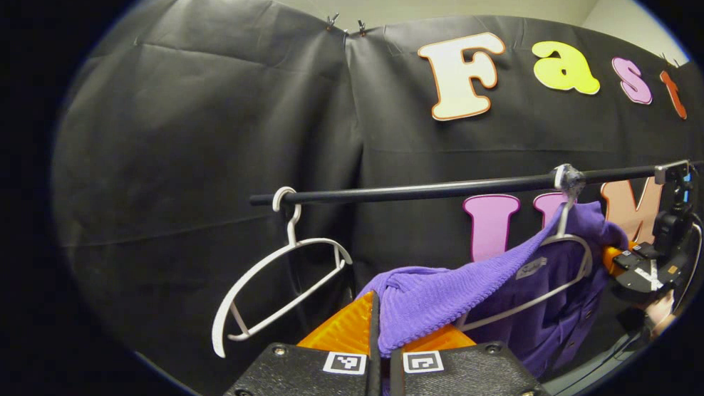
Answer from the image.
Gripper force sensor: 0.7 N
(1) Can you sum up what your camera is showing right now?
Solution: My gripper is holding part of a purple garment that hangs on a white hanger from a black rail, with an empty white hanger to the left and colourful letters on a black backdrop.
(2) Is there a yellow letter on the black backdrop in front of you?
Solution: Yes, there is.
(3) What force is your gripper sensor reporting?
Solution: 0.7 N.
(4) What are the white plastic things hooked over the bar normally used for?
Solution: Hanging up clothes.
(5) am i right that point 420,82 is further from camera than point 348,46
Solution: no
(6) How far from the camera would you say the rail at 429,190 is, in m?
Solution: 0.227
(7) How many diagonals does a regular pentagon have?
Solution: A regular pentagon has five diagonals.
(8) Camera-to-point 430,30 range, in m?
Solution: 0.553
